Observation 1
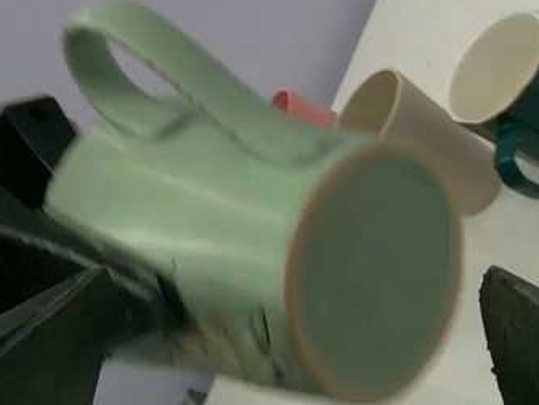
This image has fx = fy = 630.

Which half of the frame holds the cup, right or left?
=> Right
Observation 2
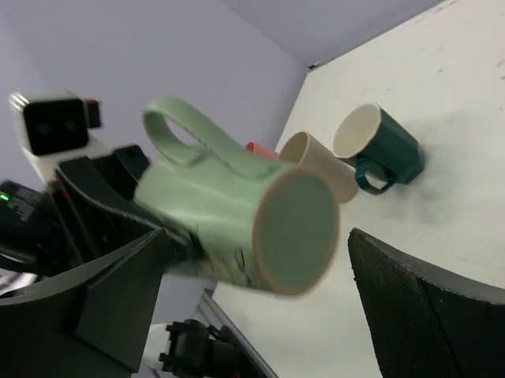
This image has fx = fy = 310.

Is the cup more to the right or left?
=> Right
